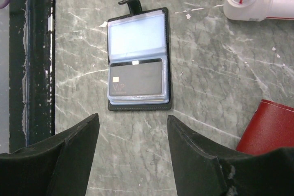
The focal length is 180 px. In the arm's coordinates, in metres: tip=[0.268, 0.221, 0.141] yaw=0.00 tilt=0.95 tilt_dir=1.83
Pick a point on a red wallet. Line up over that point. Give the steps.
Red wallet: pixel (276, 126)
Where the gripper would land: (164, 112)
Gap right in the picture ≈ 0.138 m
Gap up in the picture ≈ -0.014 m
Picture right, in the arm's axes = (cos(yaw), sin(yaw)) = (cos(0.00), sin(0.00)) = (1.000, 0.000)
Picture up, in the arm's axes = (-sin(yaw), cos(yaw)) = (0.000, 1.000)
Move = gap right × picture right + gap up × picture up = 0.138 × (1.000, 0.000) + (-0.014) × (0.000, 1.000) = (0.138, -0.014) m
Target = tip + move = (0.268, 0.221) + (0.138, -0.014) = (0.406, 0.207) m
Distance to move = √(0.138² + (-0.014)²) = 0.139 m
Already lined up (within 0.02 m)? 0.139 ≥ 0.02, so no
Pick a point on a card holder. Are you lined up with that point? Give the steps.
Card holder: pixel (139, 61)
Where the gripper would land: (164, 112)
Gap right in the picture ≈ -0.035 m
Gap up in the picture ≈ 0.078 m
Picture right, in the arm's axes = (cos(yaw), sin(yaw)) = (cos(0.00), sin(0.00)) = (1.000, 0.000)
Picture up, in the arm's axes = (-sin(yaw), cos(yaw)) = (0.000, 1.000)
Move = gap right × picture right + gap up × picture up = -0.035 × (1.000, 0.000) + 0.078 × (0.000, 1.000) = (-0.035, 0.078) m
Target = tip + move = (0.268, 0.221) + (-0.035, 0.078) = (0.233, 0.299) m
Distance to move = √((-0.035)² + 0.078²) = 0.085 m
Lined up (within 0.02 m)? 0.085 ≥ 0.02, so no
